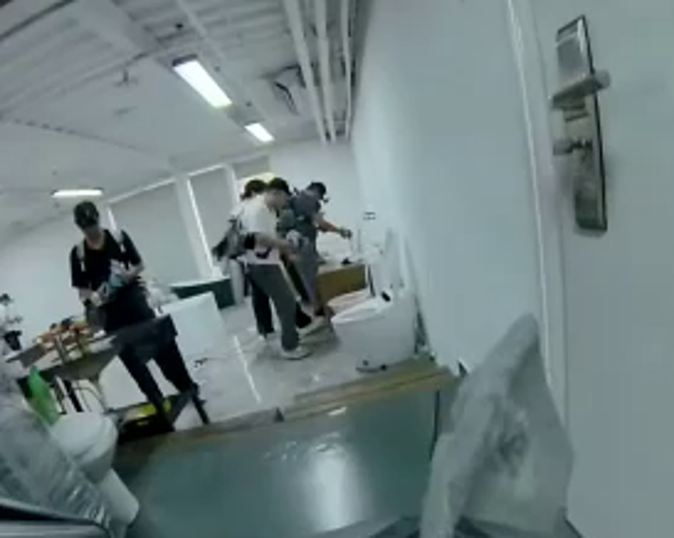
Is the hall at 275,275 or is the spot at pixel 655,201 the farther one from the camera?
That's the hall at 275,275.
distance camera the spot at pixel 490,336
Give it in feet.
I'd say 4.0 feet.
closer to camera: the spot at pixel 317,423 or the spot at pixel 366,60?
Closer: the spot at pixel 317,423
Give me the range from the camera to the spot at pixel 159,38. Give it in feet.
The camera is 8.9 feet from the spot at pixel 159,38.
Say the depth of the spot at pixel 467,302. Give it in feet.
The spot at pixel 467,302 sits about 4.6 feet away.
From the camera's point of view, is the spot at pixel 295,57 more than 20 feet away? Return a boolean.
False
distance from the hall at 275,275 to the spot at pixel 655,201, in feet?
Roughly 11.2 feet.
